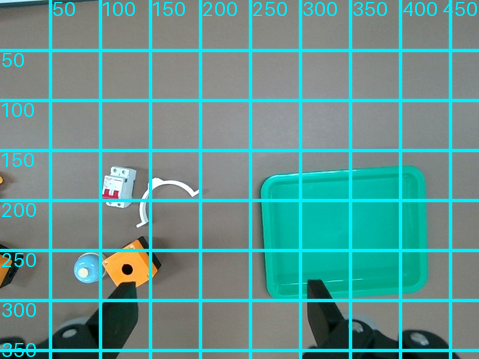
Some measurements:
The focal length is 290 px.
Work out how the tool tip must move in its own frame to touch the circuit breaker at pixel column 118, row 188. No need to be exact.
Left: 217 millimeters, up: 1 millimeter and forward: 386 millimeters

